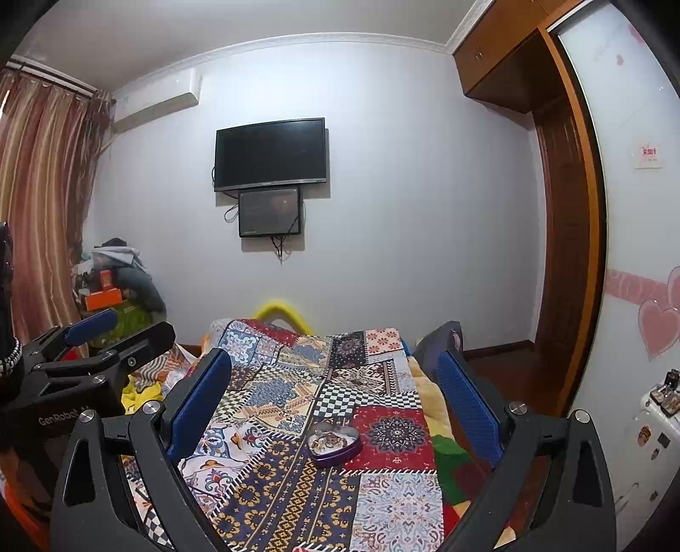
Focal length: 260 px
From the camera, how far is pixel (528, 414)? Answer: Its depth is about 0.06 m.
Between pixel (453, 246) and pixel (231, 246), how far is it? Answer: Approximately 1.48 m.
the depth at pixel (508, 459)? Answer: I'd say 0.05 m.
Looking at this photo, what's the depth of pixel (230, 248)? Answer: The depth is 1.64 m.
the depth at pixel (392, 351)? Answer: The depth is 0.89 m.
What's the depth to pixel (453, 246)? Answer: Approximately 1.64 m.
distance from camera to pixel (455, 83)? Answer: Approximately 1.41 m.
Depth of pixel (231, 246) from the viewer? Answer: Close to 1.64 m.
